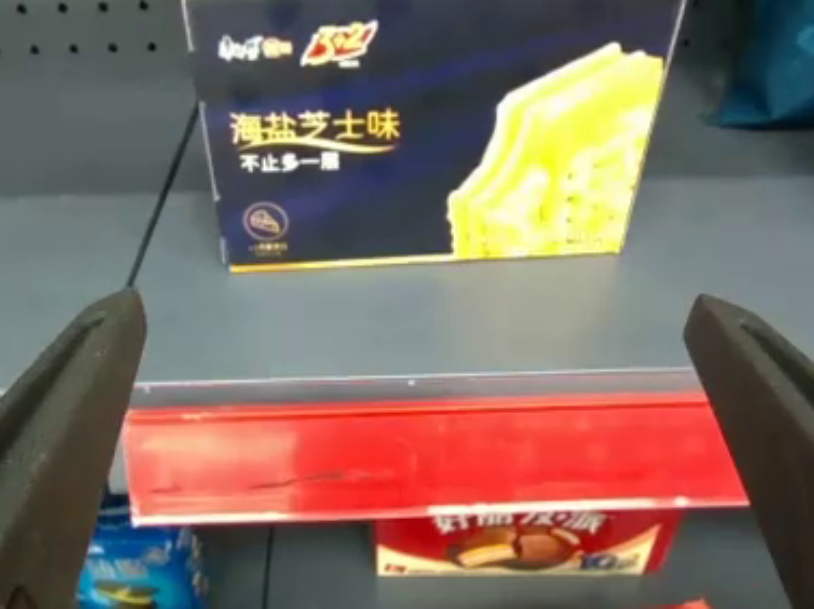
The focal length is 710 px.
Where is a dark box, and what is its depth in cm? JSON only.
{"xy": [417, 124], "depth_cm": 27.0}
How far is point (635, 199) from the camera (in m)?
0.339
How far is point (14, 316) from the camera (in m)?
0.271
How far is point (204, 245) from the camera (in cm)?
30.6
